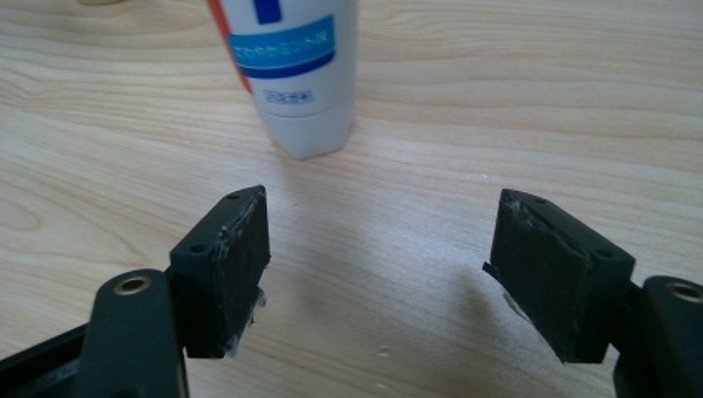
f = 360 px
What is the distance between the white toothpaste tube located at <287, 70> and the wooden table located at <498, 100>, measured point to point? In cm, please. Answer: Approx. 9.5 cm
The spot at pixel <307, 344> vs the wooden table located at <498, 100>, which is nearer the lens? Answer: The spot at pixel <307, 344>
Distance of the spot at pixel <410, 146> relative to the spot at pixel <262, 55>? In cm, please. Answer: Approx. 6.7 cm
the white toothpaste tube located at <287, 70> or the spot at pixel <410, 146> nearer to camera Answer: The white toothpaste tube located at <287, 70>
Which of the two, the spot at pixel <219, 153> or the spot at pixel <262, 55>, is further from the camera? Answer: The spot at pixel <219, 153>
